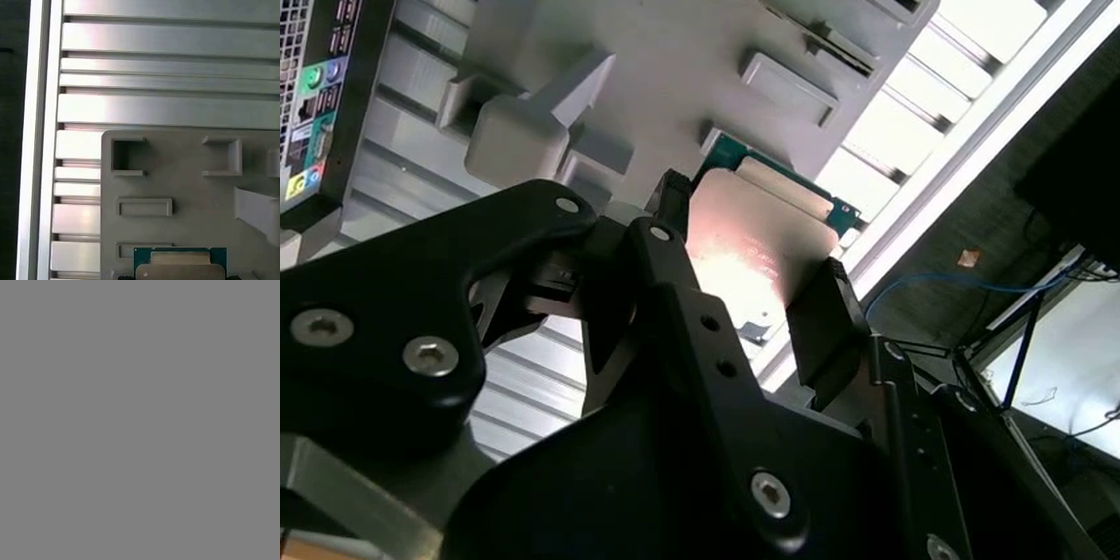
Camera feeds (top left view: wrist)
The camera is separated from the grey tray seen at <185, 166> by 13.0 in.
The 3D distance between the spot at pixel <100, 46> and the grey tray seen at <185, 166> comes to 6.3 in.
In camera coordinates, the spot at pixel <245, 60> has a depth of 13.4 in.
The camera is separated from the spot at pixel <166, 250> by 6.2 in.
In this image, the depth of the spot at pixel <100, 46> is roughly 14.0 in.
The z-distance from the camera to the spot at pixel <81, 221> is 13.4 in.
